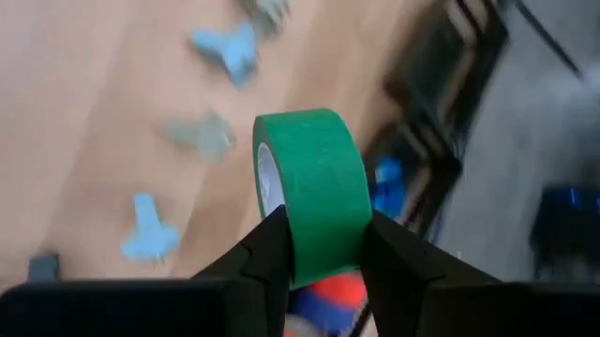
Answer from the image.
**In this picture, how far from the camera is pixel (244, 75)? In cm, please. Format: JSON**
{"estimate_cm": 26.7}

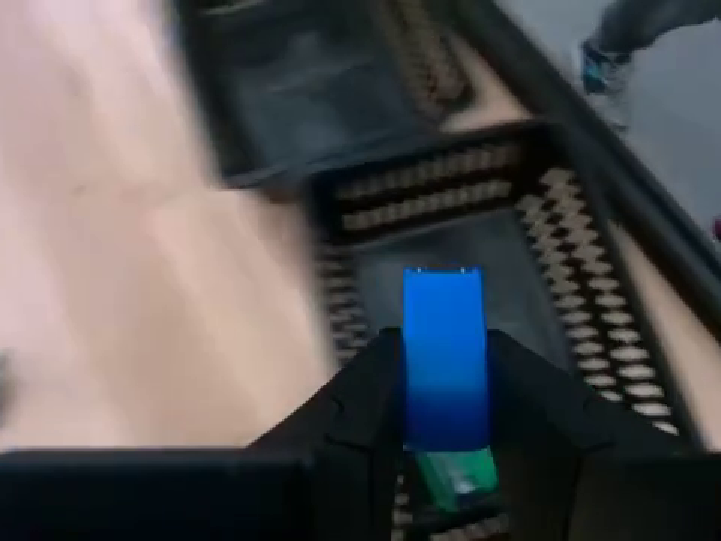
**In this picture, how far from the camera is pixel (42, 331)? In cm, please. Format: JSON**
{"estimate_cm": 22.6}

